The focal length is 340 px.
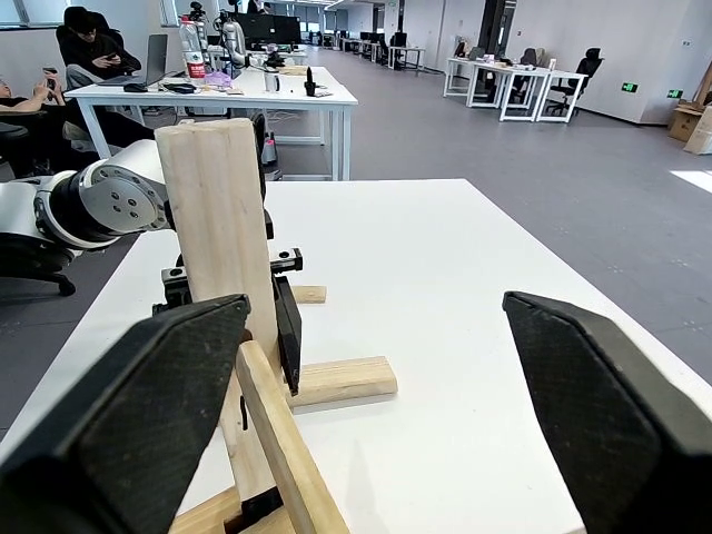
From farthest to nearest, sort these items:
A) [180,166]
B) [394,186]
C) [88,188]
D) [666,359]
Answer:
[394,186], [666,359], [88,188], [180,166]

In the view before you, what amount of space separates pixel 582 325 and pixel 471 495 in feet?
0.84

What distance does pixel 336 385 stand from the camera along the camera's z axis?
1.059 ft

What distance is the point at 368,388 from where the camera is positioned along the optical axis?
332 mm

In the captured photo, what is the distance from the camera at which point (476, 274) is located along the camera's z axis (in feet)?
1.69

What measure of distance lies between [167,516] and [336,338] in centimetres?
33.4

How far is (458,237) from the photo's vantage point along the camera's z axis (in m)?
0.60

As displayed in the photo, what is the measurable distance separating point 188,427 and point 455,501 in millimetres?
256

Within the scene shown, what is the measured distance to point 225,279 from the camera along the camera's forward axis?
15.4cm

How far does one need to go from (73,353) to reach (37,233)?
0.15 metres

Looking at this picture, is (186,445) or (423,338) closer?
(186,445)

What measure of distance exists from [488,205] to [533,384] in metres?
0.69

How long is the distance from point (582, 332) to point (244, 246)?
133 millimetres

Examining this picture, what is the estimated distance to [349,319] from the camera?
0.43 m

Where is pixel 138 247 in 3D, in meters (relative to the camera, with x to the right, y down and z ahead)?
(-0.376, -0.058, 0.548)

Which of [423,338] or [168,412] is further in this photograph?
[423,338]

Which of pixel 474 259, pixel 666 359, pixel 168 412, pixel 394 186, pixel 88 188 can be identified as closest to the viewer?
pixel 168 412

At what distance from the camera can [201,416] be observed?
0.08 metres

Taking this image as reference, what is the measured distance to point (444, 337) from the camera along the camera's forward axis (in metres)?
0.40

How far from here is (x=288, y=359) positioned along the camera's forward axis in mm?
200

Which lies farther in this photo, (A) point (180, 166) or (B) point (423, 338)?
(B) point (423, 338)

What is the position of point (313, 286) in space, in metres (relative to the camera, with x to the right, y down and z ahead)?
(-0.080, 0.004, 0.469)

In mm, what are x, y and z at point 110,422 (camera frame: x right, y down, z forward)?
(-42, 22, 54)
